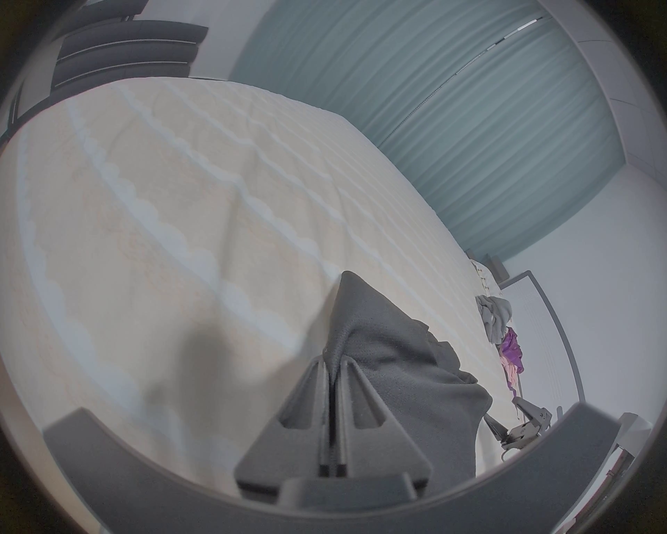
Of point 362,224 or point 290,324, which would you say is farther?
point 362,224

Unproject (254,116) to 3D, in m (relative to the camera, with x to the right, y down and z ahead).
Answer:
(-0.130, -0.251, 0.231)

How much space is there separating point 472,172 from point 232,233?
174.7 cm

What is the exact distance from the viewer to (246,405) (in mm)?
74

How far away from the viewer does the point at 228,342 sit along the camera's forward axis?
86 mm

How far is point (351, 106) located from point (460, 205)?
1232 millimetres

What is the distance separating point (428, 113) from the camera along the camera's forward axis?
38.76 inches

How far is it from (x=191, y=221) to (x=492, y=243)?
214.6cm

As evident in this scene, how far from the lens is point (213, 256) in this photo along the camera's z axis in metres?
0.10

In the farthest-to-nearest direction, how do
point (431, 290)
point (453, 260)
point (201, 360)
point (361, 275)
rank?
1. point (453, 260)
2. point (431, 290)
3. point (361, 275)
4. point (201, 360)

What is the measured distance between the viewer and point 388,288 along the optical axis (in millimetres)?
215

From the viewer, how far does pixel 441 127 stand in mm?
1018

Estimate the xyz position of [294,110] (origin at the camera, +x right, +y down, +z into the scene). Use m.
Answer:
(-0.104, -0.434, 0.395)

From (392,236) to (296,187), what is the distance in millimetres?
191

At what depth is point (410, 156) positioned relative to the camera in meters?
1.23

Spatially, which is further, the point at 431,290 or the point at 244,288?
the point at 431,290

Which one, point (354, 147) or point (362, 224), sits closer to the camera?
point (362, 224)

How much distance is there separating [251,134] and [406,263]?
1.002 ft

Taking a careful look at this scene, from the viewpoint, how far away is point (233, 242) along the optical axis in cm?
11.6

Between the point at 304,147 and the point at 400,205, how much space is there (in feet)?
1.03

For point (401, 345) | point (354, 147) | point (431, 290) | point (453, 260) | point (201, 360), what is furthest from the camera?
point (453, 260)

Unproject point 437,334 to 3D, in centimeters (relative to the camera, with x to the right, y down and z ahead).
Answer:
(16.1, 10.4, 24.3)

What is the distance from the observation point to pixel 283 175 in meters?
0.19
